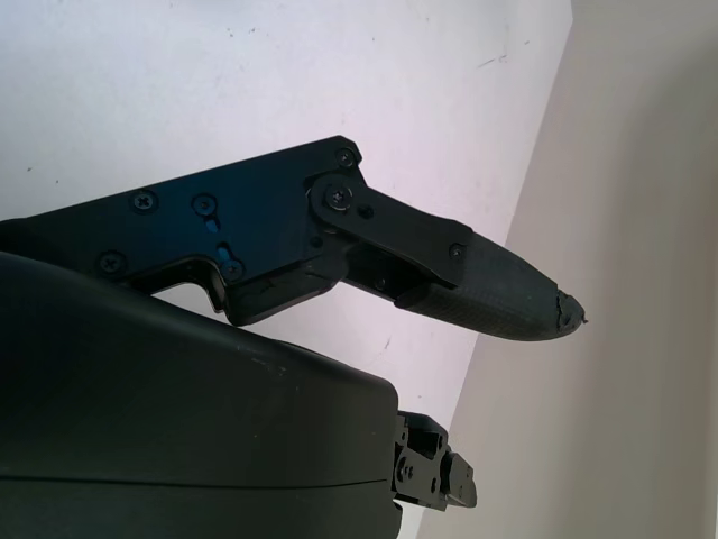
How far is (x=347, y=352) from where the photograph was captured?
333mm

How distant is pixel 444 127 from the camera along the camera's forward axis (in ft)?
1.346

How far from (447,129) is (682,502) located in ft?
1.533

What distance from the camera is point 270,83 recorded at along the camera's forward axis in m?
0.241

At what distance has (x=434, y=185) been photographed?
0.407m

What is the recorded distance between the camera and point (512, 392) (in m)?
0.554

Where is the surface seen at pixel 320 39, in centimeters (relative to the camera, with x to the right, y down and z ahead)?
(-2.9, -14.1, 26.8)

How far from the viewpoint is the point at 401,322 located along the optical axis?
394mm

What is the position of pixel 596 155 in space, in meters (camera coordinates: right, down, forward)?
(0.321, -0.162, 0.617)

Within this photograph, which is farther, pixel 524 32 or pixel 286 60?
pixel 524 32

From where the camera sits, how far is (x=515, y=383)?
555 mm

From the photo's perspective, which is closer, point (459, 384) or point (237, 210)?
point (237, 210)

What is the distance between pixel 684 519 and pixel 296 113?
1.831 ft

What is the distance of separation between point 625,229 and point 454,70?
331mm

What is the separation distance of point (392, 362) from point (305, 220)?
320 mm

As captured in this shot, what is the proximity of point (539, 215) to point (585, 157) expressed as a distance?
0.352 feet

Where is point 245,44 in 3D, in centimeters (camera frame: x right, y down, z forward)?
(-6.3, -11.6, 22.5)

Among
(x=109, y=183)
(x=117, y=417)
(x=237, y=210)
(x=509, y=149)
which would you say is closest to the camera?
(x=117, y=417)

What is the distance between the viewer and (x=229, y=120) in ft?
0.728

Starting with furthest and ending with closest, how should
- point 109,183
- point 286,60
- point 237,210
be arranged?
point 286,60, point 109,183, point 237,210

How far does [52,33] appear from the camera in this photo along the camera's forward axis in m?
0.158

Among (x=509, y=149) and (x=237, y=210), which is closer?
(x=237, y=210)

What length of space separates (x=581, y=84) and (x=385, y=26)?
1.532 feet
